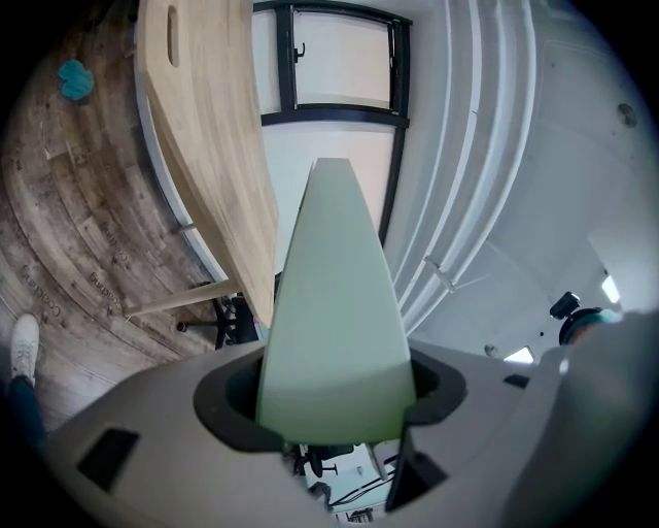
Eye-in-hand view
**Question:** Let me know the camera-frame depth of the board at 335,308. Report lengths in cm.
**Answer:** Roughly 9.0 cm from the viewpoint.

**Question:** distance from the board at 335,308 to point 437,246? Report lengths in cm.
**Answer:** Approximately 140.3 cm.

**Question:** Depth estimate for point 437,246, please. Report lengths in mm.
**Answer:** About 1159 mm from the camera.

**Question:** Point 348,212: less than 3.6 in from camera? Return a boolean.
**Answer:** False

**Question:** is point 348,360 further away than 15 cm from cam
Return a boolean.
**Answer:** False

